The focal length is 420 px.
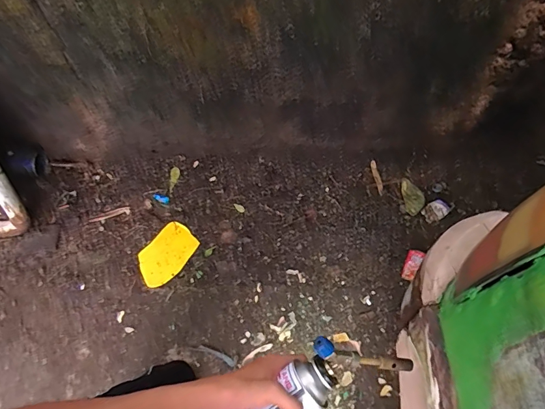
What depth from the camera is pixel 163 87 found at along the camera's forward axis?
1247mm

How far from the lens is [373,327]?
130.2 centimetres

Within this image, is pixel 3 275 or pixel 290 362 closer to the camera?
pixel 290 362

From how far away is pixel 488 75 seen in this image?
4.079 feet

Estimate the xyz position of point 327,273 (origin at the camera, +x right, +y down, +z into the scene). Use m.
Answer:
(0.181, 0.227, 1.384)

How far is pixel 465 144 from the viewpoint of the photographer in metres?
1.543

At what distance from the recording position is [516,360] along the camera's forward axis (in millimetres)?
347

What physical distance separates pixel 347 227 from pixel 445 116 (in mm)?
490

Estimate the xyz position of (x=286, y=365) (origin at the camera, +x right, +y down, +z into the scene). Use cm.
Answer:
(1.7, 19.9, 51.8)

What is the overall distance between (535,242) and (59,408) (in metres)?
0.454

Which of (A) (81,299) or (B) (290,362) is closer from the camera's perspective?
(B) (290,362)

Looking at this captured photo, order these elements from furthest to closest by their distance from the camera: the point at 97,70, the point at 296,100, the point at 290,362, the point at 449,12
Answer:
1. the point at 296,100
2. the point at 97,70
3. the point at 449,12
4. the point at 290,362

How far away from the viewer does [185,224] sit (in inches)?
56.37

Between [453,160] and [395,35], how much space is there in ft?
2.158

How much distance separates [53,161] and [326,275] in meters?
1.028

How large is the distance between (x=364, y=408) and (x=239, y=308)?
1.521ft

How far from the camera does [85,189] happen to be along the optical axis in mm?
1497

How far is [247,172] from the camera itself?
59.66 inches

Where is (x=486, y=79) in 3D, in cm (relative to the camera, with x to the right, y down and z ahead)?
(64.0, -37.6, 125.5)

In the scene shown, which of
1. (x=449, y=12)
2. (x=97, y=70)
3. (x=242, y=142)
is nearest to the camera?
(x=449, y=12)

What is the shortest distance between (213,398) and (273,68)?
959mm

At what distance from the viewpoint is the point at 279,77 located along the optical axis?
1233 millimetres
